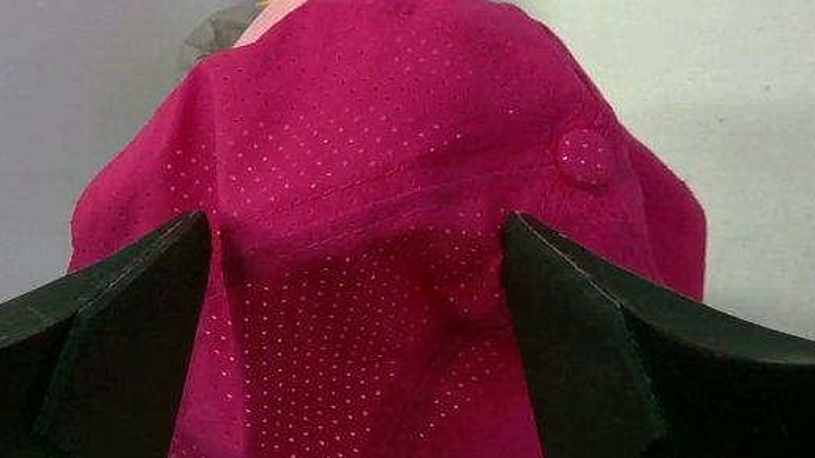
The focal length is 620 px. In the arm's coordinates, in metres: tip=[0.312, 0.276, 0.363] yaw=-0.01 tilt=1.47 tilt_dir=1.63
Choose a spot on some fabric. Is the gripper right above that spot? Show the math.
Fabric: pixel (356, 150)
Spot straight below the gripper: (343, 215)
Error right in the picture ≈ 0.008 m
Error up in the picture ≈ 0.012 m
Picture right, in the arm's axes = (cos(yaw), sin(yaw)) = (cos(-0.01), sin(-0.01)) = (1.000, -0.010)
Picture up, in the arm's axes = (-sin(yaw), cos(yaw)) = (0.010, 1.000)
Move = error right * picture right + error up * picture up = 0.008 * (1.000, -0.010) + 0.012 * (0.010, 1.000) = (0.008, 0.012) m
Target = tip + move = (0.312, 0.276) + (0.008, 0.012) = (0.320, 0.288) m
Distance to move = sqrt(0.008^2 + 0.012^2) = 0.014 m
Lined up (within 0.02 m)? 0.014 < 0.02, so yes
